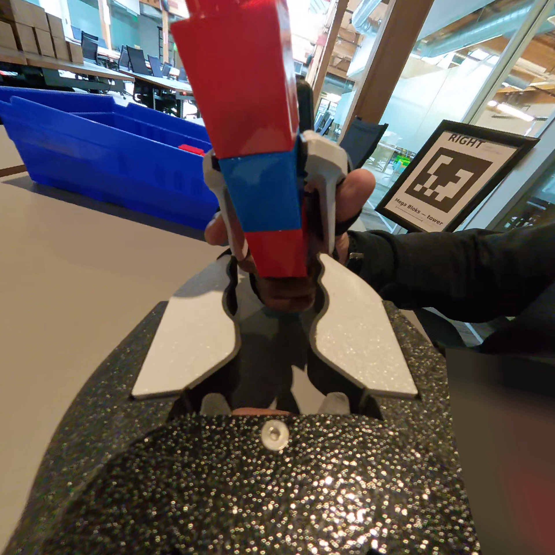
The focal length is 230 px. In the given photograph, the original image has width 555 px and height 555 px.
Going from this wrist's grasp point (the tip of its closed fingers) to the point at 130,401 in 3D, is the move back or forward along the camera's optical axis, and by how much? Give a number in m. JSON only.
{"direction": "back", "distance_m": 0.084}

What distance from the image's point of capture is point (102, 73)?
1.972m

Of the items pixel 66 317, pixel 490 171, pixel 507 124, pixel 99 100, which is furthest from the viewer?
pixel 507 124

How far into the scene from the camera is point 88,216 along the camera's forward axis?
292 mm

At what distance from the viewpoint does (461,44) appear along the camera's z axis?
322.3 centimetres

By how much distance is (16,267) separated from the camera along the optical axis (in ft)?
0.676

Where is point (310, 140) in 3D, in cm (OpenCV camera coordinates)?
(1.4, -5.6, 9.5)

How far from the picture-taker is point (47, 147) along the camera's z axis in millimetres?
284

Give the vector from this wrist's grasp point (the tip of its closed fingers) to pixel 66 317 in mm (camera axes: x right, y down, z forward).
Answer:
(-165, 41, 38)

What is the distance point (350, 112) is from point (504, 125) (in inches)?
99.09

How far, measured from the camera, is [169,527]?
38 mm

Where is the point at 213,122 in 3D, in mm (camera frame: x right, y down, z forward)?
(-22, -54, 81)

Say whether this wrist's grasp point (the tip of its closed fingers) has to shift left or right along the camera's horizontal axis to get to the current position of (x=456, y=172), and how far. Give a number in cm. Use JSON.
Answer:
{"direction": "right", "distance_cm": 50.7}

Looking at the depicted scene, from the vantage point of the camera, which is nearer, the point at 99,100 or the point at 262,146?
the point at 262,146

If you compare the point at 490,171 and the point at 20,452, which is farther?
the point at 490,171

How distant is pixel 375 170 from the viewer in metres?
4.472

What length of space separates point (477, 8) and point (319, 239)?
163.47 inches

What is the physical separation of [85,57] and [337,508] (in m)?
6.962

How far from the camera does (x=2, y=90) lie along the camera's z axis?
10.38 inches

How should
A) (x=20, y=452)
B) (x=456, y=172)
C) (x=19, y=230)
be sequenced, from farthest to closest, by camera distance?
(x=456, y=172) → (x=19, y=230) → (x=20, y=452)

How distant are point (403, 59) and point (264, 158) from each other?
1755 mm

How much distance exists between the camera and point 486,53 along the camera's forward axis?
312.7cm

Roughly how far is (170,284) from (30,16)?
2796 millimetres

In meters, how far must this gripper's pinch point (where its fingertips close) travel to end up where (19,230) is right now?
0.287

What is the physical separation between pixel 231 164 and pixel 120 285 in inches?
7.51

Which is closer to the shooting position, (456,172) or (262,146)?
(262,146)

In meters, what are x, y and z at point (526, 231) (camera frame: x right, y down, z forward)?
(0.321, -0.059, 0.300)
